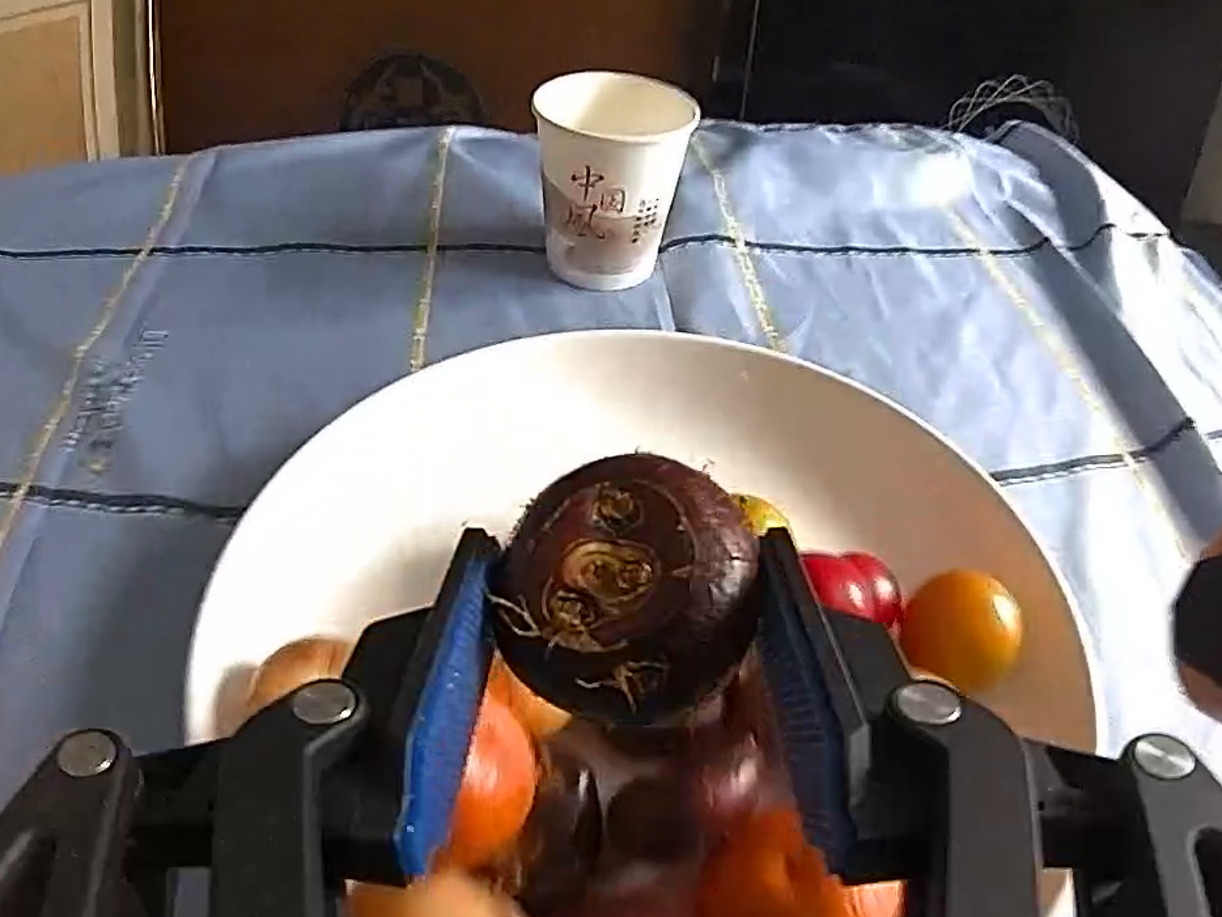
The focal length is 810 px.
[request] If a grayscale depth render shows close things white and distant things black, which would be blacker, the paper cup or the dark brown fruit at column 631, row 564?
[reply] the paper cup
[request] Would the paper cup need a longer hook than the dark brown fruit at column 631, row 564 to pull it in to the camera?
[reply] yes
